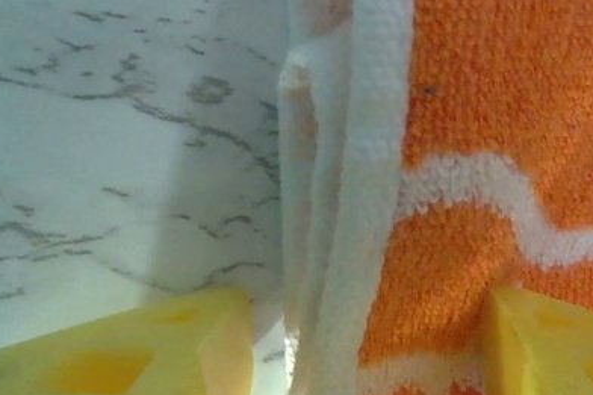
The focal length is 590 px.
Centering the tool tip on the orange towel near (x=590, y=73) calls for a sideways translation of 3.2 centimeters right.
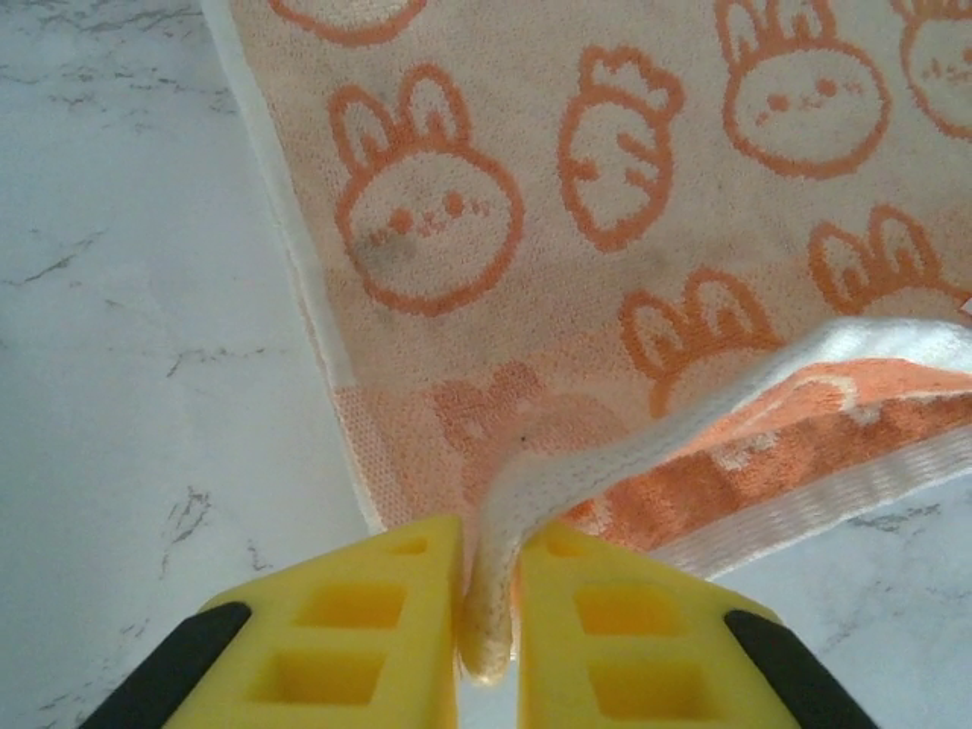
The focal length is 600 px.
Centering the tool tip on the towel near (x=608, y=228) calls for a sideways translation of 3.2 centimeters right.
